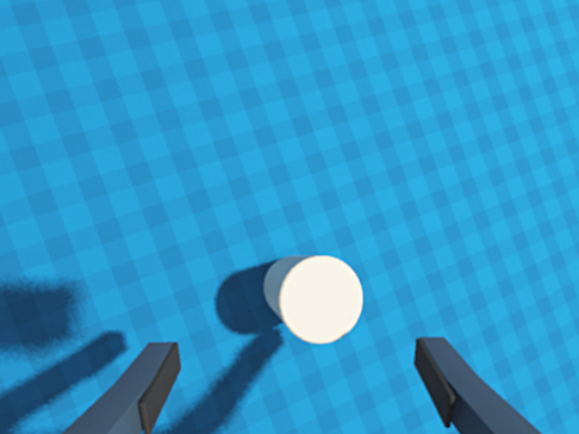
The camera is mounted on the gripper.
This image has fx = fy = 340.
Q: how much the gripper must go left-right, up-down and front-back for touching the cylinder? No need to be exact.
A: right: 1 centimetre / up: 1 centimetre / forward: 3 centimetres
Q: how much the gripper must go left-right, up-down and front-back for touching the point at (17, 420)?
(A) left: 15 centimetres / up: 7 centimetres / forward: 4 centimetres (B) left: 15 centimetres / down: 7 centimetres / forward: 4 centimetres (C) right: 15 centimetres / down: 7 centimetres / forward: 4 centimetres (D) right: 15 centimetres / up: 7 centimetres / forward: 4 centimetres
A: B
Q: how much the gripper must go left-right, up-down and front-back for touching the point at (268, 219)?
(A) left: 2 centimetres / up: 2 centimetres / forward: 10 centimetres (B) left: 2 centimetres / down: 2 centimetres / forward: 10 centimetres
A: A
